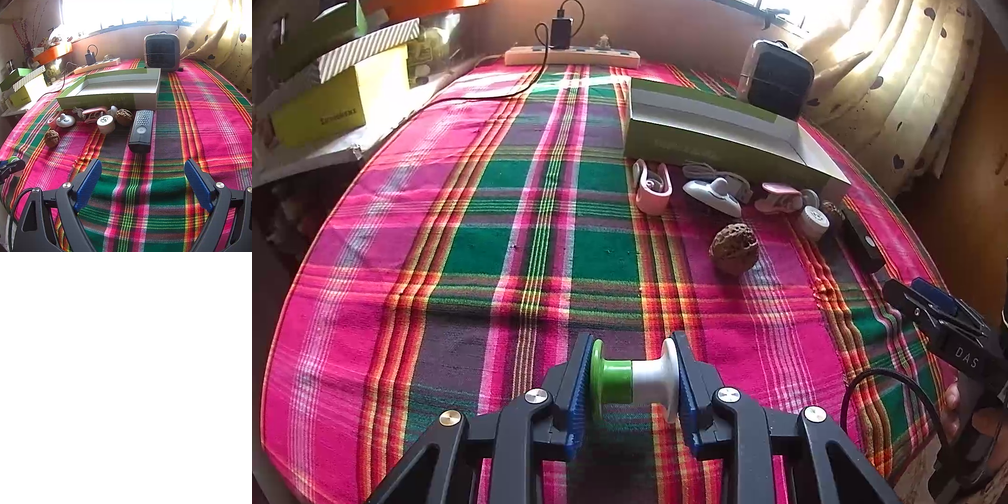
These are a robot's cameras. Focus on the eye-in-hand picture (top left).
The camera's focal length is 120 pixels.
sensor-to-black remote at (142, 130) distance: 15.5cm
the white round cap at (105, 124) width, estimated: 2.7cm
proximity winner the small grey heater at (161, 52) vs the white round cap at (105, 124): the white round cap
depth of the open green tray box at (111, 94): 20.7cm
